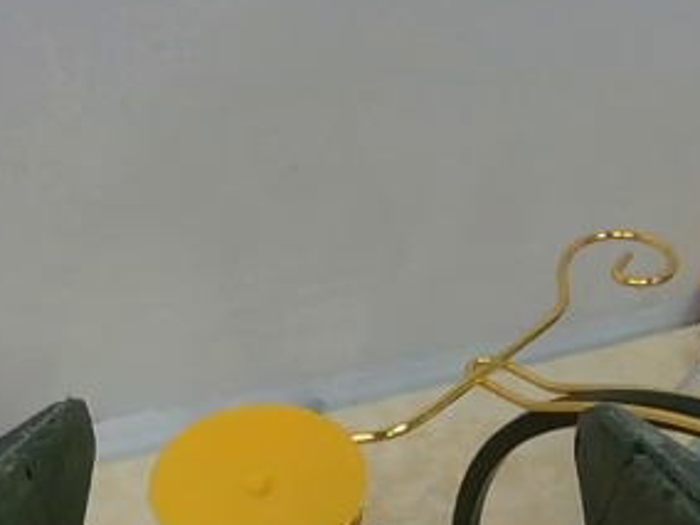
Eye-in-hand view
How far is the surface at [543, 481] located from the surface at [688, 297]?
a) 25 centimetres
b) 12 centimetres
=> a)
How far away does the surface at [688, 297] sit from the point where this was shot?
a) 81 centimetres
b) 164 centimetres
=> a)
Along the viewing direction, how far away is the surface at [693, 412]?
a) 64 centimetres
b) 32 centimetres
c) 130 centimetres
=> b)
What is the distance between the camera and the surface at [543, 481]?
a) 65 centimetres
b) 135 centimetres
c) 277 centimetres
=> a)
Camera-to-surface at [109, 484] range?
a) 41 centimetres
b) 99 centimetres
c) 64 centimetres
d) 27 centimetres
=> c)
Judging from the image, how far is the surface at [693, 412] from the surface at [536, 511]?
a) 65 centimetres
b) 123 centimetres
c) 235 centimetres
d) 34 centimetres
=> d)
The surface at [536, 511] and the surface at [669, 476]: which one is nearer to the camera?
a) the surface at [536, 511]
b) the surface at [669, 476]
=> b)
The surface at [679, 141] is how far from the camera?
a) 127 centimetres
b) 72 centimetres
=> b)
